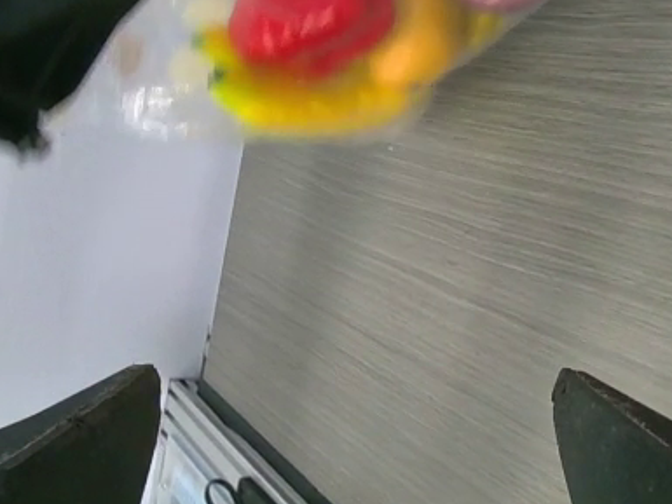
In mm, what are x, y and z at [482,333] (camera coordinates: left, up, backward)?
(-103, -58, -475)

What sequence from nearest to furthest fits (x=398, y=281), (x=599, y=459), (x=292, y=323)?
(x=599, y=459) < (x=398, y=281) < (x=292, y=323)

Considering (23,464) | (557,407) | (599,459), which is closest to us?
(23,464)

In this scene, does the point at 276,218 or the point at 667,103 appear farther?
the point at 276,218

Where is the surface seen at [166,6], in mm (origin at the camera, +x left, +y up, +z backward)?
(88, 128, -369)

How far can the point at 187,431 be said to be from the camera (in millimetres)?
836

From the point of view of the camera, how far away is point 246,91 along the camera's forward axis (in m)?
0.391

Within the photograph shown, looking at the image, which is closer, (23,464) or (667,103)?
(23,464)

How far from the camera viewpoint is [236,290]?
75.6 cm

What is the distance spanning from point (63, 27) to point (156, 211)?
0.486m

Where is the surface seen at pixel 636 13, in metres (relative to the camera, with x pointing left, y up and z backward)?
(-0.175, 0.139, -0.398)

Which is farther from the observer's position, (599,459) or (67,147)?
(67,147)

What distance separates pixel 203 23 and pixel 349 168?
24.3 cm

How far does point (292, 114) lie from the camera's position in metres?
0.399

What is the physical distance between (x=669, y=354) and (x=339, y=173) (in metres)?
0.333

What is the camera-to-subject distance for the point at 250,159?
0.744 m

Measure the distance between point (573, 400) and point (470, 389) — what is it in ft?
1.186

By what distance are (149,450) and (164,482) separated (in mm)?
803

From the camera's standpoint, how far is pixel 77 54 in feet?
1.128

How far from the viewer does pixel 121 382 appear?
0.127m

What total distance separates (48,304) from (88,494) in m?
0.712

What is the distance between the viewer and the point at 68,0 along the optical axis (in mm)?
320

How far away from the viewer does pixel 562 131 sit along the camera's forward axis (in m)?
0.433
